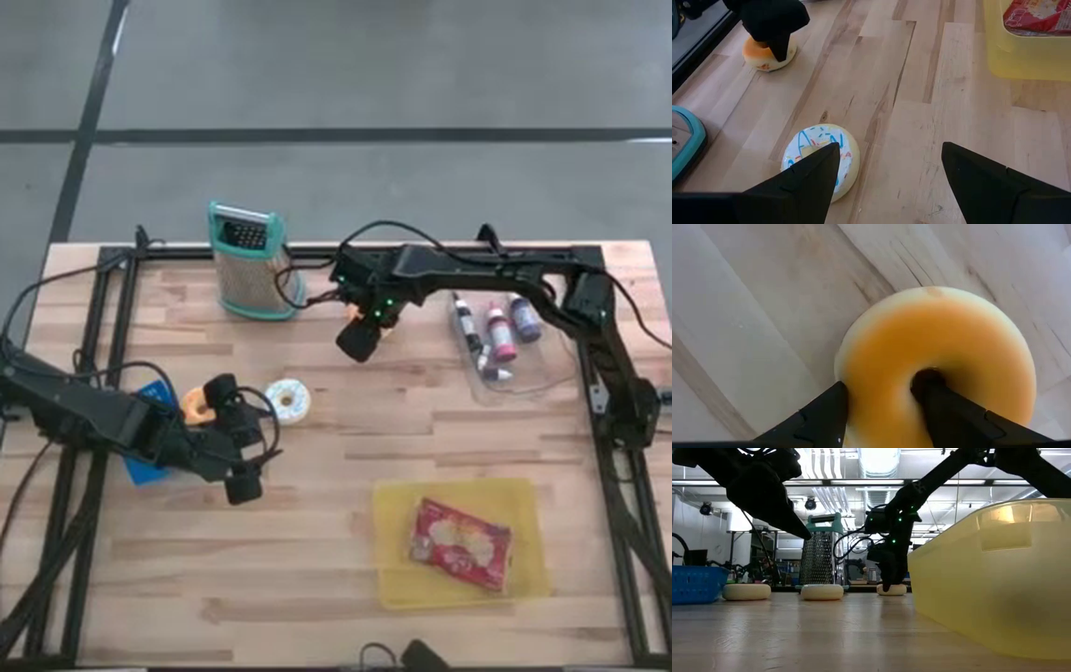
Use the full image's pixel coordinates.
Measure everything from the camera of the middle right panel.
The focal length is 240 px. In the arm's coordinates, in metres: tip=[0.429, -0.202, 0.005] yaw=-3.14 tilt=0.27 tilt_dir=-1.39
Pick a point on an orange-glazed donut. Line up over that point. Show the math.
Orange-glazed donut: at (942, 370)
Going straight down, the gripper lands at: (889, 393)
Offset right in the image ≈ 0.020 m
Offset up in the image ≈ 0.013 m
Image right, in the arm's axes = (cos(yaw), sin(yaw)) = (cos(-3.14), sin(-3.14)) = (-1.000, -0.002)
Image up, in the arm's axes = (-sin(yaw), cos(yaw)) = (0.002, -1.000)
Move = offset right * image right + offset up * image up = 0.020 * (-1.000, -0.002) + 0.013 * (0.002, -1.000) = (-0.020, -0.013) m
New position = tip + move = (0.429, -0.202) + (-0.020, -0.013) = (0.409, -0.215) m
Length of the move = sqrt((-0.020)^2 + (-0.013)^2) = 0.024 m
Lined up to begin with (within 0.02 m)? 0.024 >= 0.02, so no
